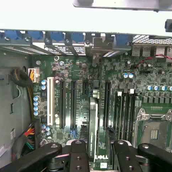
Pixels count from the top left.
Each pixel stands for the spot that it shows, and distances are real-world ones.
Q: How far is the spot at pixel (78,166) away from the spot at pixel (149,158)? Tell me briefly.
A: About 0.047 m, straight-line.
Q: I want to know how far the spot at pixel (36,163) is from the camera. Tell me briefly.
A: 0.081 m from the camera.
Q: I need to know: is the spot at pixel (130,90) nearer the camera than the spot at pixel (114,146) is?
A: no
